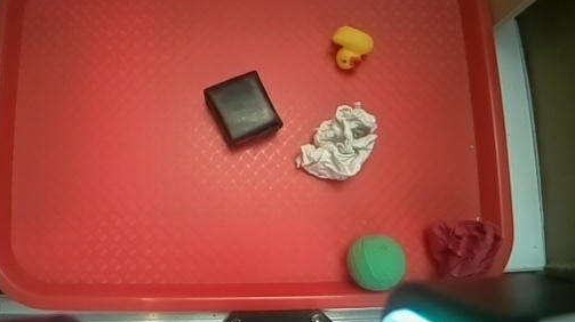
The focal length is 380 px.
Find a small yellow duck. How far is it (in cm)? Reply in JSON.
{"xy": [351, 46], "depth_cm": 30.9}
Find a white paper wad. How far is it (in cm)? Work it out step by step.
Position in the image: (340, 142)
Edges: (314, 176), (369, 114)
Size in the image = √((369 − 314)² + (176 − 114)²) = 83 px
Real size ≈ 6.6 cm
Distance = focal length × real size ÷ size in the image = 380 × 6.6 ÷ 83 = 30.2 cm
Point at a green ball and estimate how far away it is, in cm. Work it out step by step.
Position in the image: (376, 264)
Edges: (346, 263), (406, 263)
Size in the image = 406 − 346 = 60 px
Real size ≈ 4.5 cm
Distance = focal length × real size ÷ size in the image = 380 × 4.5 ÷ 60 = 28.5 cm
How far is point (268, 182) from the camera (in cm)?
31.1
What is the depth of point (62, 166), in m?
0.309
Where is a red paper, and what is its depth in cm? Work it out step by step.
Position in the image: (463, 248)
Edges: (428, 248), (498, 248)
Size in the image = 498 − 428 = 70 px
Real size ≈ 5.5 cm
Distance = focal length × real size ÷ size in the image = 380 × 5.5 ÷ 70 = 29.9 cm
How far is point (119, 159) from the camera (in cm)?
31.1
